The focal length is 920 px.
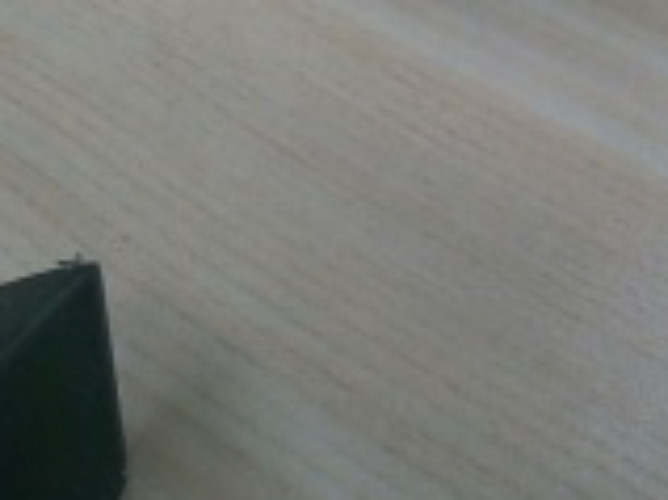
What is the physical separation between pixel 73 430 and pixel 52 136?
5.5 cm

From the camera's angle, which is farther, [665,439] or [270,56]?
[270,56]

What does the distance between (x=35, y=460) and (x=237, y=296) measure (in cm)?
3.9

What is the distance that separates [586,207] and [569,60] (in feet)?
0.072

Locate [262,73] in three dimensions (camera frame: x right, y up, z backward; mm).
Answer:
(-9, 23, -122)

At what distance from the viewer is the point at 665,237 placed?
10.3cm

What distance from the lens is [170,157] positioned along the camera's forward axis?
11.8cm

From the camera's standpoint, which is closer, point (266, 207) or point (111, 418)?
point (111, 418)

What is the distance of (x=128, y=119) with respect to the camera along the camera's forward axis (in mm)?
121

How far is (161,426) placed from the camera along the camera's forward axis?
4.03 inches

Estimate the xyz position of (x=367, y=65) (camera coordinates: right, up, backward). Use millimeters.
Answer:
(5, 24, -120)

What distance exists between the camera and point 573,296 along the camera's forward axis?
0.102 m

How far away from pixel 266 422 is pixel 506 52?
56 mm

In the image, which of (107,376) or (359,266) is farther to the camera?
(359,266)

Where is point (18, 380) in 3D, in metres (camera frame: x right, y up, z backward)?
(-0.022, -0.009, -0.070)

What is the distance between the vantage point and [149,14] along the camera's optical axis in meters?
0.128

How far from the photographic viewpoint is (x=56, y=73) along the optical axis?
0.413ft

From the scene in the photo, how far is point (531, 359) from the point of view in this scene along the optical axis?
99mm

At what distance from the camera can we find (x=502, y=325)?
102mm

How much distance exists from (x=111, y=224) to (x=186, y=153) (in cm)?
1.3

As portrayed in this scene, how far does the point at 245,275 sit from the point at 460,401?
0.029 m
